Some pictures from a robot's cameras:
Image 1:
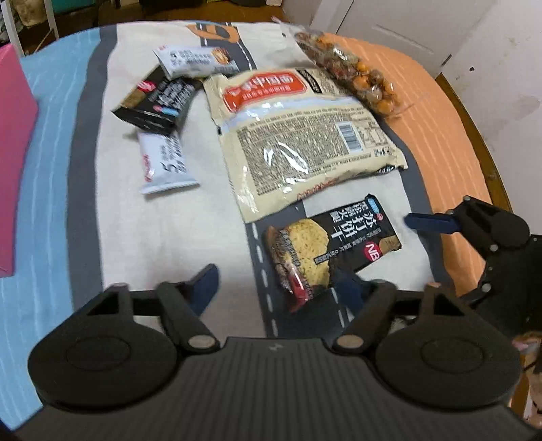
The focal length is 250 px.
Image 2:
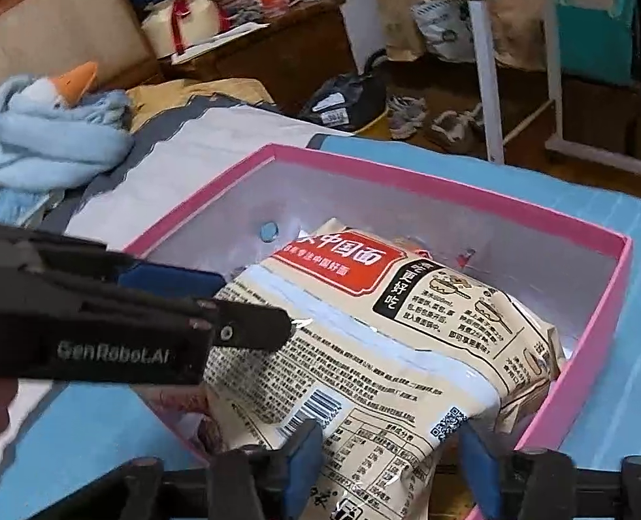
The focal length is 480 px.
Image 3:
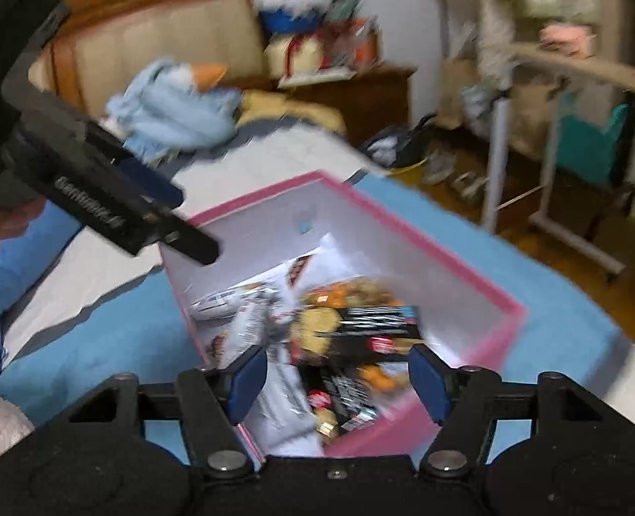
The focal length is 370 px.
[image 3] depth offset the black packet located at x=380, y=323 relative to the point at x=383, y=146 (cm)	-79
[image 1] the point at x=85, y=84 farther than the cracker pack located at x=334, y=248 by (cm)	3
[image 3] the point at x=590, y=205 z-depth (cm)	117
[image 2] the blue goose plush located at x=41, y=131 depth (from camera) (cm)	75
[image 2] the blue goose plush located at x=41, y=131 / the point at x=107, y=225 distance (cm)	28
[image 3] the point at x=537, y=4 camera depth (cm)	85
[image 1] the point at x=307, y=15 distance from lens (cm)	97
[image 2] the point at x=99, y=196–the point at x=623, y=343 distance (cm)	77
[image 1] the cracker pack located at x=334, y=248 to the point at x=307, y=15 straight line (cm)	128
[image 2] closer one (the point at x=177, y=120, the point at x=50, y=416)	point at x=50, y=416
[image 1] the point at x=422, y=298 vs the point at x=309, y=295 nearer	point at x=422, y=298
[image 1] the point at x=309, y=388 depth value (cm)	5
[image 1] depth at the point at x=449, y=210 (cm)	20
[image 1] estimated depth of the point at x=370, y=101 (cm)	23
